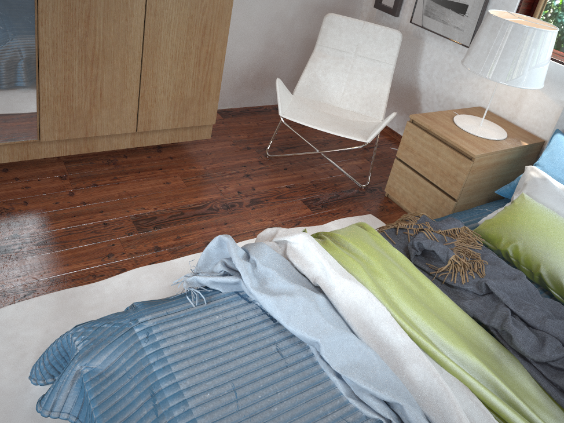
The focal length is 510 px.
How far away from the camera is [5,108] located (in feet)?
6.89

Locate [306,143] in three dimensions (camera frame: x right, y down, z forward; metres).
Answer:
(0.16, -0.43, 3.24)

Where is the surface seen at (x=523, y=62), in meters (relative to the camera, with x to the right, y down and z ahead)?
(1.11, -0.68, 2.24)

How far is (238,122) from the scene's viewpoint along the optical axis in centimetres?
331

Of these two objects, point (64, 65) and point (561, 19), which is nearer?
point (64, 65)

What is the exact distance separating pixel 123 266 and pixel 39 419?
65 centimetres

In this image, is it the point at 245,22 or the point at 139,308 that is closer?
the point at 139,308

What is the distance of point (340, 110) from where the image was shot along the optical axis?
3096mm

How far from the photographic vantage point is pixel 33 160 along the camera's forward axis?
8.30ft

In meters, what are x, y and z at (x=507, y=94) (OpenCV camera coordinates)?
(1.28, -0.65, 2.79)

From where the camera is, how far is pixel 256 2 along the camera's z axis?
3071 mm

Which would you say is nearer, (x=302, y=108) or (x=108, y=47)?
(x=108, y=47)

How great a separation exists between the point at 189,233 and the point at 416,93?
1884mm

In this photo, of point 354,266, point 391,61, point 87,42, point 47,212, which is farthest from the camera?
point 391,61

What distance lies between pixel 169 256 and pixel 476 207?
149 cm

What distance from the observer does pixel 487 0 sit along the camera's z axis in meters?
2.72

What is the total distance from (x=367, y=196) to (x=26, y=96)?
1788 mm

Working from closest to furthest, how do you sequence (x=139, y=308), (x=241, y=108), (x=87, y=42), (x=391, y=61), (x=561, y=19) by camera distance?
(x=139, y=308)
(x=87, y=42)
(x=561, y=19)
(x=391, y=61)
(x=241, y=108)

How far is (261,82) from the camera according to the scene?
3474 millimetres

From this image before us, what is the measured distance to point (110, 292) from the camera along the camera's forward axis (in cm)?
194

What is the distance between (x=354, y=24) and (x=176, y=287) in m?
1.95

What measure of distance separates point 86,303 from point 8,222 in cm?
59

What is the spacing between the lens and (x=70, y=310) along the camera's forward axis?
1841mm
